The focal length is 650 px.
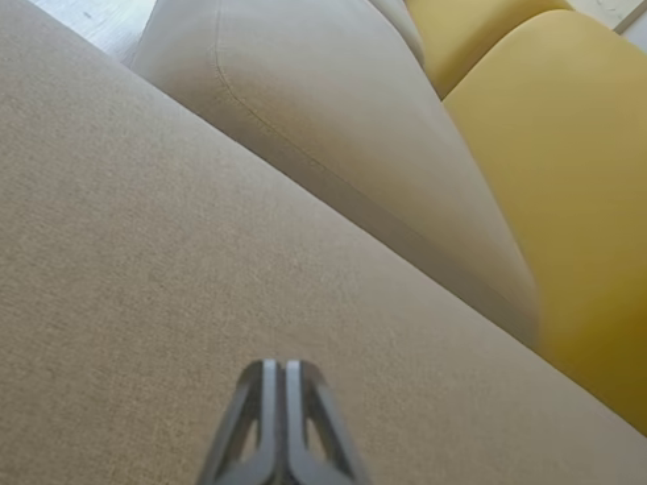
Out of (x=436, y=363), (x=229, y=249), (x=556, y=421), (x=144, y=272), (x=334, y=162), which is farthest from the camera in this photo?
(x=334, y=162)

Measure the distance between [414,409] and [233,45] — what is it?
0.49 meters

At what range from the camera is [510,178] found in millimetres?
1172

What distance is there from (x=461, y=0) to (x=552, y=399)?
162.0cm

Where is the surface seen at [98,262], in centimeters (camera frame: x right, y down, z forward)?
(-9.3, 0.8, 25.9)

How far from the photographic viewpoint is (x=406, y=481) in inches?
11.51

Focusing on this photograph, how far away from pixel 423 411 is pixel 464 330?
0.442ft

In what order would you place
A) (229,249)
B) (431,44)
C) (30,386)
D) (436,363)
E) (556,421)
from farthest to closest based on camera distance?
(431,44), (556,421), (436,363), (229,249), (30,386)

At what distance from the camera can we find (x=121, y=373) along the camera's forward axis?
0.23 metres

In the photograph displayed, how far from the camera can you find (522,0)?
1646 mm

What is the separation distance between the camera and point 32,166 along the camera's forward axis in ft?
0.91

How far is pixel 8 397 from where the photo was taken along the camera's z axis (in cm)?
19.3

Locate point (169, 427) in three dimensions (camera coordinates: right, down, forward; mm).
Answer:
(-55, 66, 225)

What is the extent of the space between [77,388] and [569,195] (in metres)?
0.94

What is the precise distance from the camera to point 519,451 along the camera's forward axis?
39.3cm

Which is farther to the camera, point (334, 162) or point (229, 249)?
point (334, 162)

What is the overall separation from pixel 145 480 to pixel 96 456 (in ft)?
0.06

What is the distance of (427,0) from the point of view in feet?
7.06

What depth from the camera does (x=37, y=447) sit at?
189 mm

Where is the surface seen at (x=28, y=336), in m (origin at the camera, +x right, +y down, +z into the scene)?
(-0.101, 0.032, 0.213)

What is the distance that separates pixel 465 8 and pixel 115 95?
5.370 feet

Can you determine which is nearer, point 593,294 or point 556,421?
point 556,421

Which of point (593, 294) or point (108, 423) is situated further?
point (593, 294)
